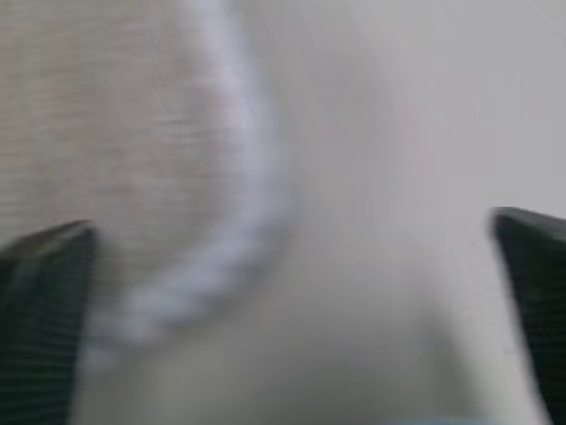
the surface at (85,4) to the surface at (531,234) depth separation - 2.7cm
the surface at (133,105) z distance from camera - 12.1cm
farther from camera (the surface at (153,193) vs the surface at (42,422)) - The surface at (153,193)
the surface at (198,204) distance from viewpoint - 12.3cm
